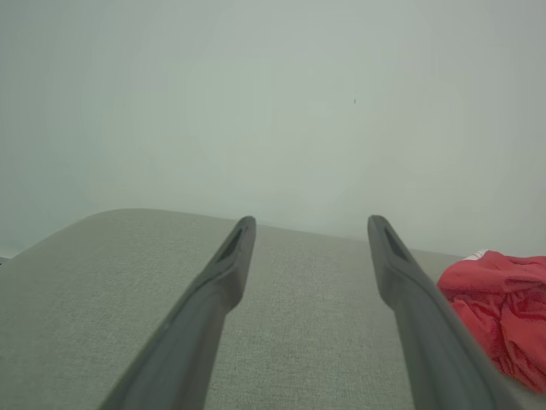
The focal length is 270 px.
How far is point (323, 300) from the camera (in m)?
0.324
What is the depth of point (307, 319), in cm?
29.2
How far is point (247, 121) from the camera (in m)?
0.587
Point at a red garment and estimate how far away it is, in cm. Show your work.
Position in the image: (508, 292)
Endpoints: (497, 252), (531, 389)
Size in the image = √((531 - 497)² + (389 - 252)²) = 141 px
True size ≈ 14.7 cm
Depth = focal length × true size / size in the image = 270 × 14.7 / 141 = 28.1 cm
